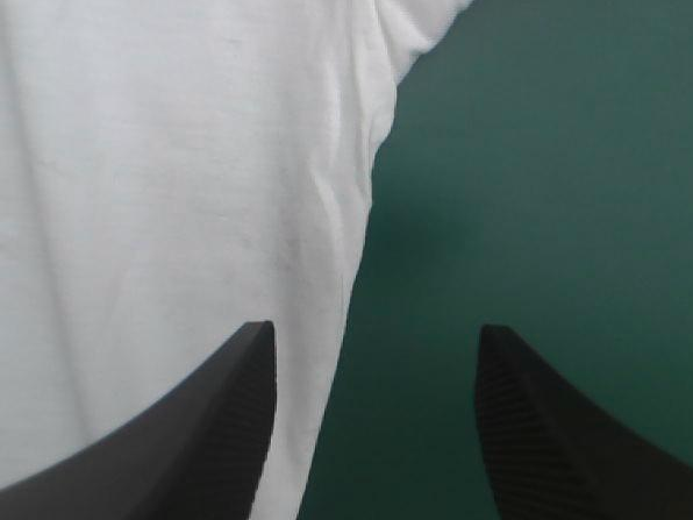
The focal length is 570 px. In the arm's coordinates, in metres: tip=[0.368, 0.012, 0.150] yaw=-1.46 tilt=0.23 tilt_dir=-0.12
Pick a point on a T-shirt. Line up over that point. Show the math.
T-shirt: pixel (174, 136)
Where the gripper would land: (362, 275)
Gap right in the image ≈ -0.062 m
Gap up in the image ≈ 0.046 m
Image right, in the arm's axes = (cos(yaw), sin(yaw)) = (cos(-1.46), sin(-1.46)) = (0.111, -0.994)
Image up, in the arm's axes = (-sin(yaw), cos(yaw)) = (0.994, 0.111)
Move = gap right × image right + gap up × image up = -0.062 × (0.111, -0.994) + 0.046 × (0.994, 0.111) = (0.039, 0.067) m
New position = tip + move = (0.368, 0.012) + (0.039, 0.067) = (0.407, 0.079) m
Distance to move = √(0.039² + 0.067²) = 0.078 m
Lined up before moving (within 0.02 m)? 0.078 ≥ 0.02, so no
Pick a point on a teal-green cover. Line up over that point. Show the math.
Teal-green cover: pixel (583, 136)
Where the gripper would land: (362, 275)
Gap right in the image ≈ 0.075 m
Gap up in the image ≈ 0.049 m
Image right, in the arm's axes = (cos(yaw), sin(yaw)) = (cos(-1.46), sin(-1.46)) = (0.111, -0.994)
Image up, in the arm's axes = (-sin(yaw), cos(yaw)) = (0.994, 0.111)
Move = gap right × image right + gap up × image up = 0.075 × (0.111, -0.994) + 0.049 × (0.994, 0.111) = (0.057, -0.069) m
New position = tip + move = (0.368, 0.012) + (0.057, -0.069) = (0.425, -0.057) m
Distance to move = √(0.057² + (-0.069)²) = 0.089 m
Lined up before moving (within 0.02 m)? 0.089 ≥ 0.02, so no
